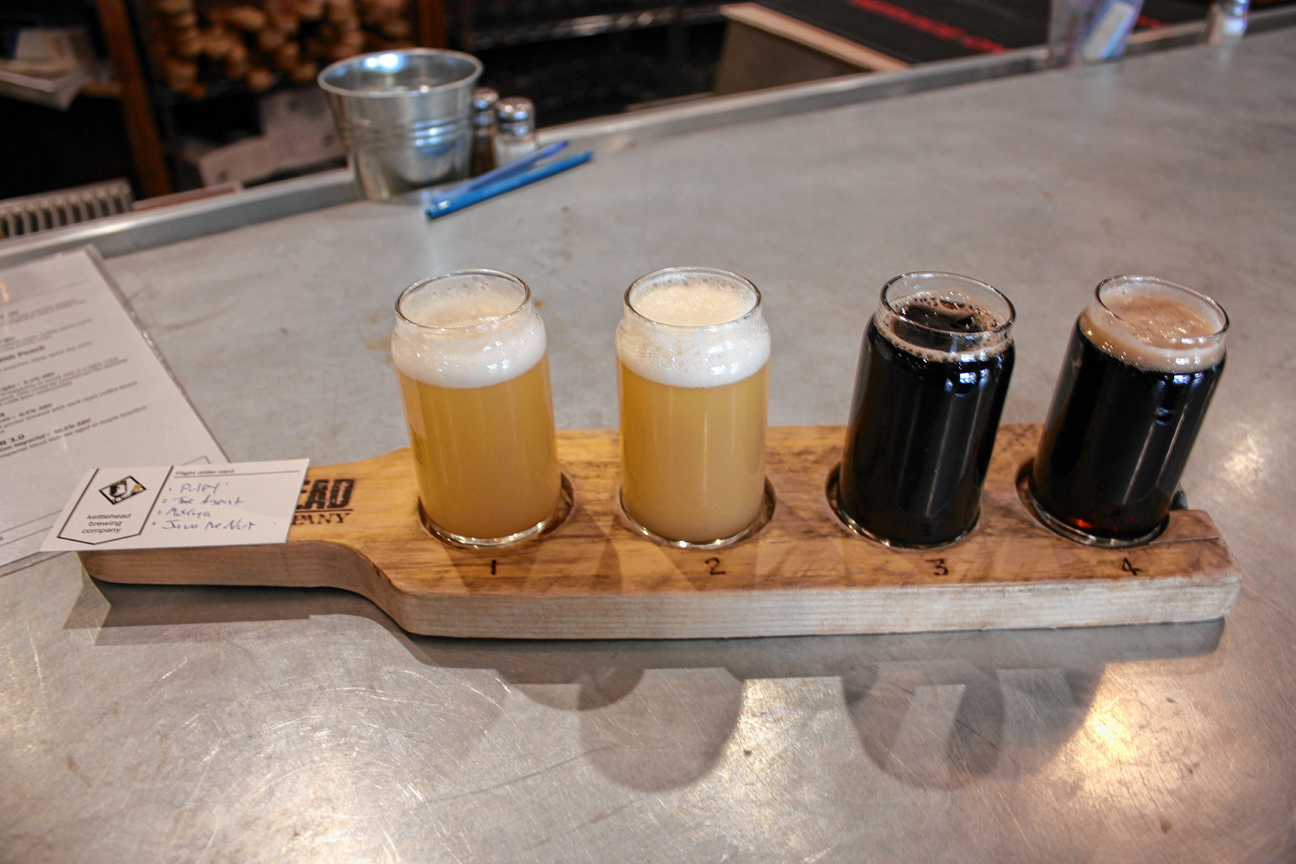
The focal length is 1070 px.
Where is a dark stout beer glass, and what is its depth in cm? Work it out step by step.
Pixel: (925, 408)
Edges: (897, 545), (954, 276)
Span in the image = √((954 − 897)² + (545 − 276)²) = 275 px
Real span ≈ 9.5 cm
Distance from the camera = focal length × real span ÷ span in the image = 1070 × 9.5 ÷ 275 = 37.0 cm
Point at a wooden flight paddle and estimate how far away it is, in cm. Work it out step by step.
Pixel: (725, 579)
Edges: (87, 556), (1238, 571)
Span in the image = √((1238 − 87)² + (571 − 556)²) = 1151 px
Real span ≈ 41.5 cm
Distance from the camera = focal length × real span ÷ span in the image = 1070 × 41.5 ÷ 1151 = 38.6 cm
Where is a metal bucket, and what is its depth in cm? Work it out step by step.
Pixel: (405, 117)
Edges: (360, 55), (449, 180)
Span in the image = √((449 − 360)² + (180 − 55)²) = 153 px
Real span ≈ 9.6 cm
Distance from the camera = focal length × real span ÷ span in the image = 1070 × 9.6 ÷ 153 = 67.1 cm
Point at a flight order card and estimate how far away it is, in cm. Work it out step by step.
Pixel: (180, 508)
Edges: (56, 521), (300, 492)
Span in the image = √((300 − 56)² + (521 − 492)²) = 246 px
Real span ≈ 9.1 cm
Distance from the camera = focal length × real span ÷ span in the image = 1070 × 9.1 ÷ 246 = 39.6 cm
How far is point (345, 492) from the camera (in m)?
0.414
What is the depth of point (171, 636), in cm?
38.8
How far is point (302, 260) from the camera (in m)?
0.630
